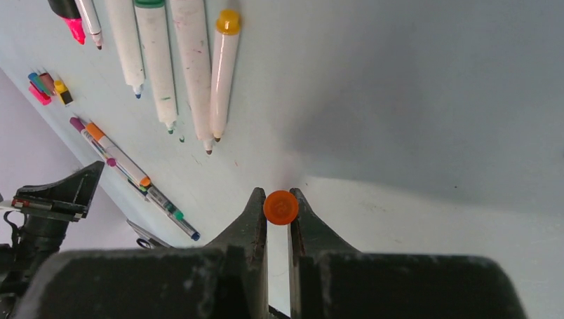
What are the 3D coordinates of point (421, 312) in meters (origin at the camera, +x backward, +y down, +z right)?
(-0.031, 0.016, 0.014)

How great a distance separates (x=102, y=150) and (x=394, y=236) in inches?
15.53

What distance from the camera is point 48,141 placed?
815 millimetres

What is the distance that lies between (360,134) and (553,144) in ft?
0.183

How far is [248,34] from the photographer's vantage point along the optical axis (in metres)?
0.121

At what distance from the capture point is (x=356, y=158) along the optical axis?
0.125 metres

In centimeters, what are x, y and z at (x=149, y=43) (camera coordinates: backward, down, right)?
(-15.5, -6.0, -6.9)

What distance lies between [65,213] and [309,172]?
49.5 centimetres

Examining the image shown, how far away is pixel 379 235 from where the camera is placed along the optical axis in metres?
0.147

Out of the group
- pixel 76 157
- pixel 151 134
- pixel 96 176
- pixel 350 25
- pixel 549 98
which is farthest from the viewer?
pixel 76 157

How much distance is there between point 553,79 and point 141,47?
0.198 meters

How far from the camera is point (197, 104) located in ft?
0.533

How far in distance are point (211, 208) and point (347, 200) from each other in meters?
0.183

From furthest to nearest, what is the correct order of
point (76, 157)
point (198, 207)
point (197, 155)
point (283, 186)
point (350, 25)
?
point (76, 157), point (198, 207), point (197, 155), point (283, 186), point (350, 25)

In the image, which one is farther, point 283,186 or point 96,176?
point 96,176

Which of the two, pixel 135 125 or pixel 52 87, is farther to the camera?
pixel 52 87

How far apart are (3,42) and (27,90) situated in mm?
205

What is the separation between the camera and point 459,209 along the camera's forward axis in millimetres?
107

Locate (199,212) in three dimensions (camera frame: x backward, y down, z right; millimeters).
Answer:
(-332, 58, -91)

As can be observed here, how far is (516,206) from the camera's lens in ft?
0.303

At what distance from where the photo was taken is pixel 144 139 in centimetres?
30.0

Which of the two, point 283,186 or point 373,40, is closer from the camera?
point 373,40

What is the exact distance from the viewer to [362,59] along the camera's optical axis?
9.6cm
